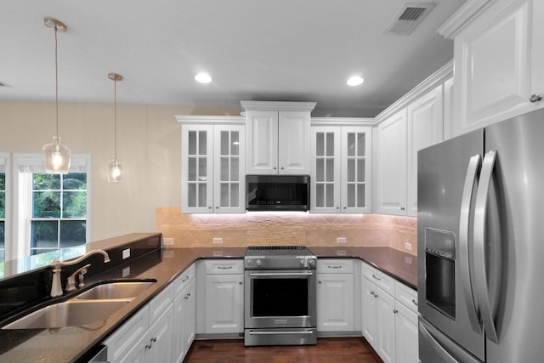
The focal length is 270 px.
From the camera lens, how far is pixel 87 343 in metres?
1.06

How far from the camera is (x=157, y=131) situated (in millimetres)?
3398

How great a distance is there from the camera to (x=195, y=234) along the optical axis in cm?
335

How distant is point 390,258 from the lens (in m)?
2.71

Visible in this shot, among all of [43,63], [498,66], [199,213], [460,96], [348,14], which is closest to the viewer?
[498,66]

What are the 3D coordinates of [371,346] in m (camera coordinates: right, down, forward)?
(0.96, 1.60, 2.64)

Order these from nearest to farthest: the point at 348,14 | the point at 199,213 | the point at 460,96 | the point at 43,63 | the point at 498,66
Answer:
1. the point at 498,66
2. the point at 460,96
3. the point at 348,14
4. the point at 43,63
5. the point at 199,213

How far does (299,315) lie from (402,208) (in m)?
1.44

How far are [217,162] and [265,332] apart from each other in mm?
1841

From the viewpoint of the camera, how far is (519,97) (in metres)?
1.03

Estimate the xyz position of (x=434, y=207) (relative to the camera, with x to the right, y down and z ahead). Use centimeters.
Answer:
(77, 12, 129)

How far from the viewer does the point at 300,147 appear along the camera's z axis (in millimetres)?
3033

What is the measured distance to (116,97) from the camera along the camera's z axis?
3.13 meters

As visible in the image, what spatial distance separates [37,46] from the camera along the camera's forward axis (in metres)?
2.06

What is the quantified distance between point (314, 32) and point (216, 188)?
1.87 meters

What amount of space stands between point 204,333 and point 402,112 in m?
2.87

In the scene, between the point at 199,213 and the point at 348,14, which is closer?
the point at 348,14

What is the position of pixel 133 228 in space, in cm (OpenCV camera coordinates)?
(-171, 58, 336)

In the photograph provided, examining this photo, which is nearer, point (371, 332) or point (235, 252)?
point (371, 332)

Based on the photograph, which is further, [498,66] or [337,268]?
[337,268]

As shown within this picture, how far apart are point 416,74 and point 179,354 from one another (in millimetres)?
3190

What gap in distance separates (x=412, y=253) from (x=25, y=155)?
14.9 ft

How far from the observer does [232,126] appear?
311 cm
